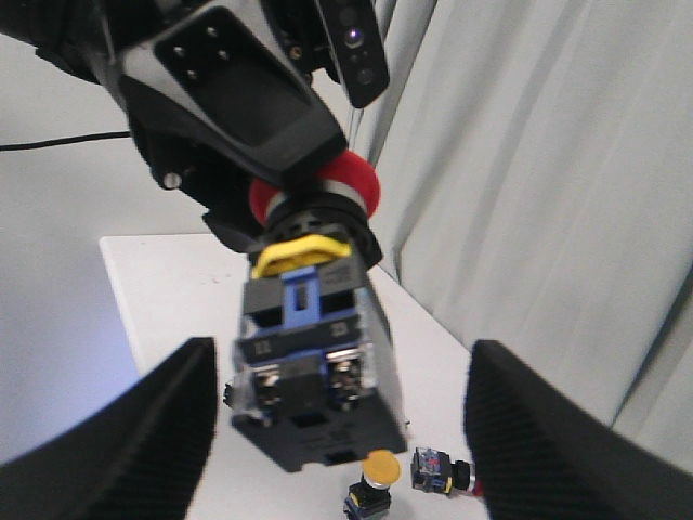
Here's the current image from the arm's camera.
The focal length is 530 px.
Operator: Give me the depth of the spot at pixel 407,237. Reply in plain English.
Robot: About 968 mm from the camera.
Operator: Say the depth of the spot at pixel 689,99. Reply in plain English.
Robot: The camera is 540 mm from the spot at pixel 689,99.
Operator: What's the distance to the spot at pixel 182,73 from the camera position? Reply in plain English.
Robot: Approximately 163 mm.
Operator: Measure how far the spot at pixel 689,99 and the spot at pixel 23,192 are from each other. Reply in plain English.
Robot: Roughly 864 mm in a straight line.
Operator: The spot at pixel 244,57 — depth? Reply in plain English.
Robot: Roughly 164 mm from the viewpoint.
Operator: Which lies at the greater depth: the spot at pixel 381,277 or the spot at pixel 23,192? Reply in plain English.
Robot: The more distant is the spot at pixel 381,277.
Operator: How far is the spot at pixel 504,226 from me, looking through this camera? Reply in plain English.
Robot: Estimated at 768 mm.
